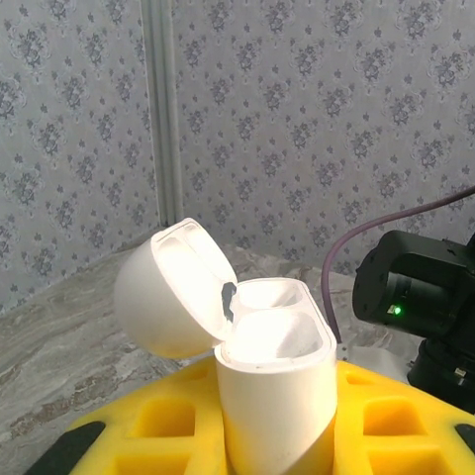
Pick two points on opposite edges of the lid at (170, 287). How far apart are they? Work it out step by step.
Actual size ≈ 2.1 cm
Opposite edges: (143, 244), (210, 348)
Size in pixels = √((210 − 143)² + (348 − 244)²) = 124 px
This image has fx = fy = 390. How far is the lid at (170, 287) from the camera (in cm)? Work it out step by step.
Depth = focal length × actual size / size in pixels = 390 × 2.1 / 124 = 6.6 cm
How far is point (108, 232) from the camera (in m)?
0.77
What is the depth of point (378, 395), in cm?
7.2
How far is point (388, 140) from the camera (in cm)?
66.6
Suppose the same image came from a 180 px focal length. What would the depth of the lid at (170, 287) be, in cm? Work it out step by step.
Depth = focal length × actual size / size in pixels = 180 × 2.1 / 124 = 3.0 cm
